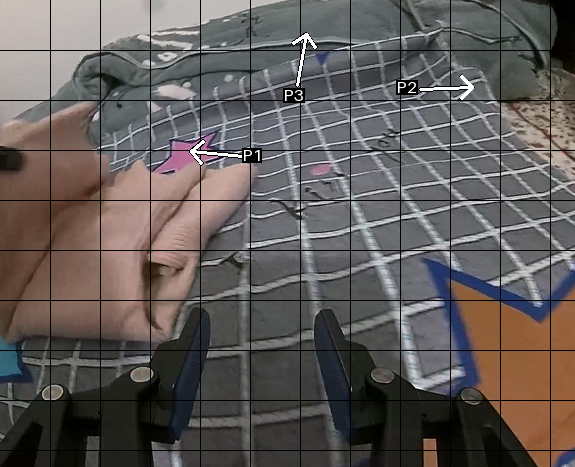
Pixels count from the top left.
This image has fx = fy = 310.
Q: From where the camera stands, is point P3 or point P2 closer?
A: point P2
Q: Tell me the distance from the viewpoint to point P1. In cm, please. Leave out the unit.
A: 40.1
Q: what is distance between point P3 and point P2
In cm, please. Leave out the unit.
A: 27.3
